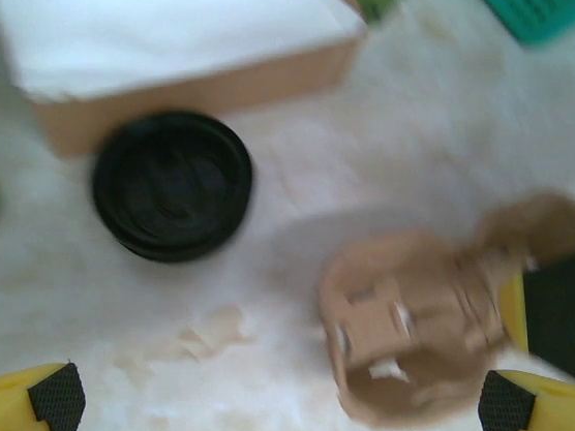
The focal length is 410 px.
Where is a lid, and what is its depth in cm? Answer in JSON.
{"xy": [174, 171], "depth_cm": 24.1}
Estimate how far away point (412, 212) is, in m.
0.294
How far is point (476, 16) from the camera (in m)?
0.379
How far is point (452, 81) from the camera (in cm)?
34.5
